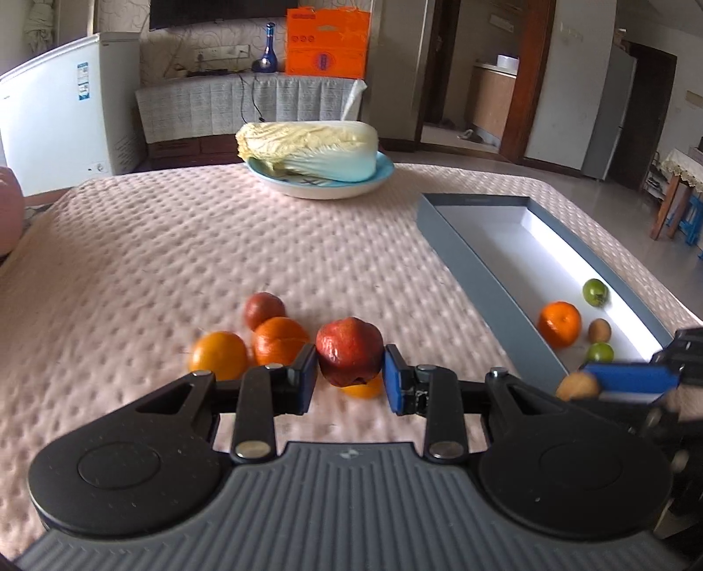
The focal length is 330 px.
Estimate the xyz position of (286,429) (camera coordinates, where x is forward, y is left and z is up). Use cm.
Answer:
(17.4, 3.7, -9.0)

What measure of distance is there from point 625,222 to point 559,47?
1.501 m

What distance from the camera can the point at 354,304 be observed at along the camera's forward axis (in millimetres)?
263

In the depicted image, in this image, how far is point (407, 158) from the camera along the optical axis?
207.2 cm

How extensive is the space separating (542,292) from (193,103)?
173.9 centimetres

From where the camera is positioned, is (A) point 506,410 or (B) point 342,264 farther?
(B) point 342,264

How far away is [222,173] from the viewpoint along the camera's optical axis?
0.443 metres

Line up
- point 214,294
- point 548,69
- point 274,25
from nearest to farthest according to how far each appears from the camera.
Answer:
point 214,294
point 274,25
point 548,69

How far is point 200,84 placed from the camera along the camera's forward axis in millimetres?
1330

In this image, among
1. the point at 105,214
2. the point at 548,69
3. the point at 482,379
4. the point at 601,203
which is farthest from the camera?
the point at 601,203

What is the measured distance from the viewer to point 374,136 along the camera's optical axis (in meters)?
0.413

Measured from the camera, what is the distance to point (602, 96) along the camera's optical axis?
2.011 meters

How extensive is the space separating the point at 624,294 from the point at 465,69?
3.543 m

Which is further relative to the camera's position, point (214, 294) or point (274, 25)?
point (274, 25)

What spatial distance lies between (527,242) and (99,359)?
18.19 inches

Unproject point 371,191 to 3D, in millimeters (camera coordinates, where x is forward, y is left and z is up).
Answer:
(436, -29, 115)

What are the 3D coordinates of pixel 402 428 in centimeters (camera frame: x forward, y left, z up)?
(18.2, -3.1, -9.3)

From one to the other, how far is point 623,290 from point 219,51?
2.179 m

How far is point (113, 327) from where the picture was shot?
0.692 ft

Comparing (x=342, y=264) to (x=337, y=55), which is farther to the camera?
(x=337, y=55)

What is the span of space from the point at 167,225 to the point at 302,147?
0.193 m

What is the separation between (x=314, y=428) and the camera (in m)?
0.177

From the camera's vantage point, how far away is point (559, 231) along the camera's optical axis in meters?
0.344
